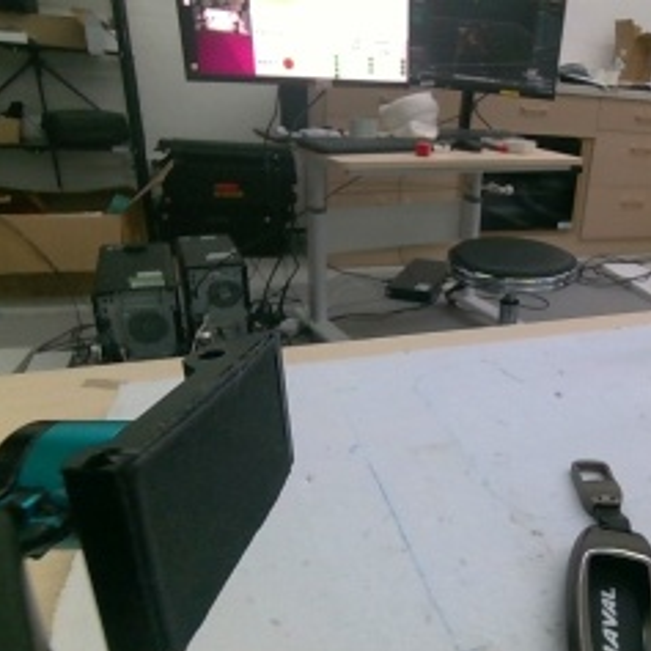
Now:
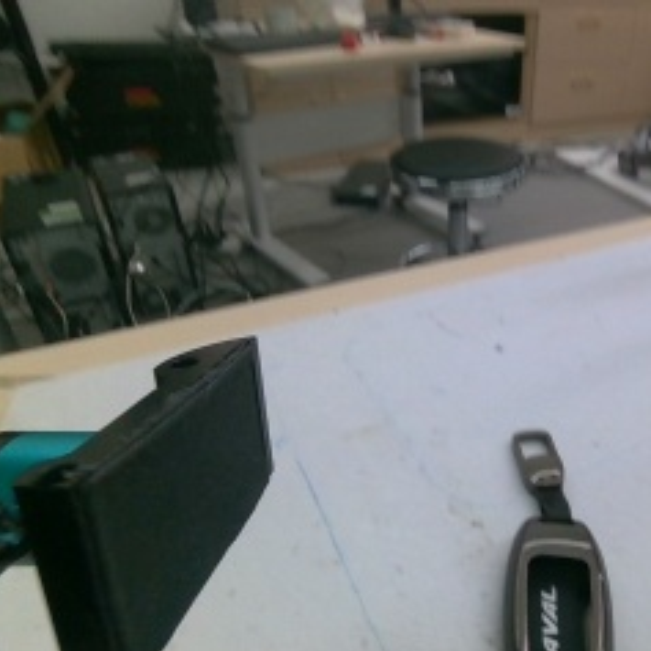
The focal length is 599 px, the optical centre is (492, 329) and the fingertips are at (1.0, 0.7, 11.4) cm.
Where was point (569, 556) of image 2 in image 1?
[630, 558]
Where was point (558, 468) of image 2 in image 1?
[617, 491]
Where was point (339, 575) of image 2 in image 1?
[406, 560]
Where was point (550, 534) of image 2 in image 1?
[611, 540]
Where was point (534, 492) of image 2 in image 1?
[592, 511]
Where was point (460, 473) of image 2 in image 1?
[521, 490]
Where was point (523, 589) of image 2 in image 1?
[584, 582]
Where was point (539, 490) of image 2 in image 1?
[598, 508]
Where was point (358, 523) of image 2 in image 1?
[424, 520]
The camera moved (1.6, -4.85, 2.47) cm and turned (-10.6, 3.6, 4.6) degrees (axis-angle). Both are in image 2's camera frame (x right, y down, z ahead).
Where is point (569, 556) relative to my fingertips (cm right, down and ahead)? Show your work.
Same point in image 1: (630, 558)
Lens distortion: small
With the camera's turn undone = (630, 558) rotated by (10.6, -3.6, -4.6) degrees = (598, 427)
Shift in y = 427 - 556 = -129 px
Pixels from centre = 427 - 329 = 98 px
Depth = (focal length × move down - pixels from centre × move ahead) / shift = (599 × (-4.85) - 98 × 2.47) / (-129) = (-2905.15 - 242.06) / (-129) = -3147.21 / (-129) = 24.4 cm
Right of the camera = (x - centre x) × depth / focal length = (569 - 492) × 24.4 / 599 = 3.1 cm
Down from the camera = (y - centre y) × depth / focal length = (556 - 329) × 24.4 / 599 = 9.2 cm
From the fingertips = (right, down, depth) - fingertips = (3.1, 9.2, 24.4) - (1.0, 0.7, 11.4) = (2.1, 8.5, 13.0) cm
Between the fingers? no
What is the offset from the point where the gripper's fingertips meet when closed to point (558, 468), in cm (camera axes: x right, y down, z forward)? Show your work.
Same point in image 1: (617, 491)
Lens distortion: small
With the camera's turn undone = (617, 491) rotated by (10.6, -3.6, -4.6) degrees = (583, 367)
Shift in y = 367 - 468 = -101 px
Pixels from centre = 367 - 329 = 38 px
Depth = (focal length × move down - pixels from centre × move ahead) / shift = (599 × (-4.85) - 38 × 2.47) / (-101) = (-2905.15 - 93.86) / (-101) = -2999.01 / (-101) = 29.7 cm
Right of the camera = (x - centre x) × depth / focal length = (558 - 492) × 29.7 / 599 = 3.3 cm
Down from the camera = (y - centre y) × depth / focal length = (468 - 329) × 29.7 / 599 = 6.9 cm
From the fingertips = (right, down, depth) - fingertips = (3.3, 6.9, 29.7) - (1.0, 0.7, 11.4) = (2.3, 6.2, 18.3) cm
Between the fingers? no
